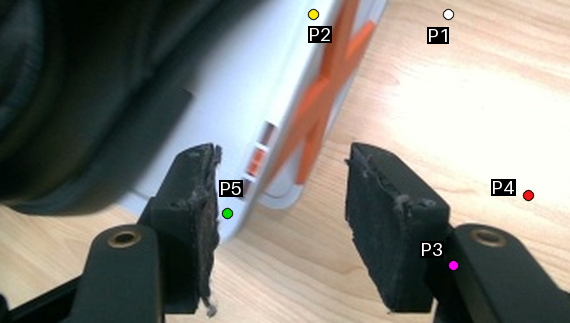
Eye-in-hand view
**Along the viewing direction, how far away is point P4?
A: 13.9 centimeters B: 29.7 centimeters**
B

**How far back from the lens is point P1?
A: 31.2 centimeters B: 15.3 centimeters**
A

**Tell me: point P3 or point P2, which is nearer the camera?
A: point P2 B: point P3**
B

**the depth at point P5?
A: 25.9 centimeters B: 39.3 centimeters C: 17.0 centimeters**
C

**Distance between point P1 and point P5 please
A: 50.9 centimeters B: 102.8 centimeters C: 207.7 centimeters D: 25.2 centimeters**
D

